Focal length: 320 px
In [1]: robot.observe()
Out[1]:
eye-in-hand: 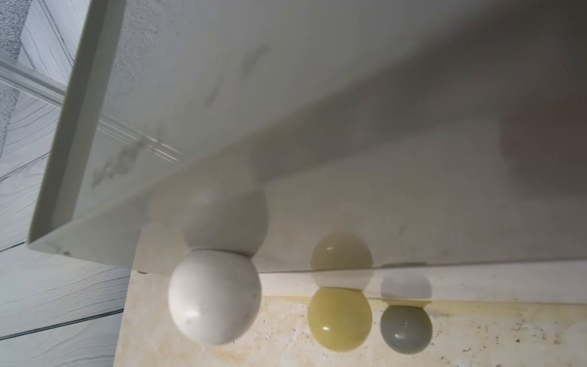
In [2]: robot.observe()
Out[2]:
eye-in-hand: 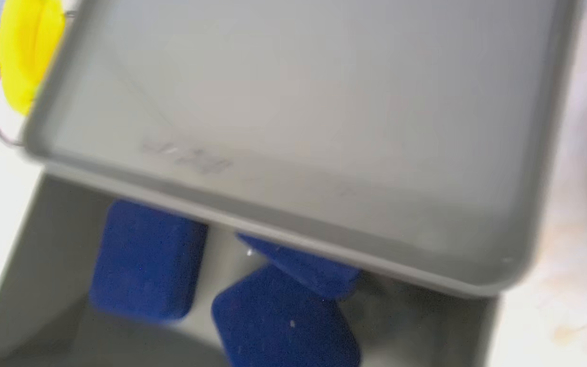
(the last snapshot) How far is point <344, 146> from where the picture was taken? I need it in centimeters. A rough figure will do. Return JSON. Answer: {"value_cm": 11}
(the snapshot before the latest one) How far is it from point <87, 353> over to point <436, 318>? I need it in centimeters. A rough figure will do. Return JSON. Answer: {"value_cm": 60}
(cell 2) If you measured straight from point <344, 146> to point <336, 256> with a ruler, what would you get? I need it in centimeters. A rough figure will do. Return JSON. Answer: {"value_cm": 4}
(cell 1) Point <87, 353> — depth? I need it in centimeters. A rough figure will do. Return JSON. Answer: {"value_cm": 51}
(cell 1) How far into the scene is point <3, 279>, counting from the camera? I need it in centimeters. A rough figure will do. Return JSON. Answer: {"value_cm": 46}
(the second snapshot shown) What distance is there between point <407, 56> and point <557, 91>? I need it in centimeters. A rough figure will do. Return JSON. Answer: {"value_cm": 4}
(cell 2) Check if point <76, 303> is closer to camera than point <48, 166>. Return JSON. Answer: {"value": false}
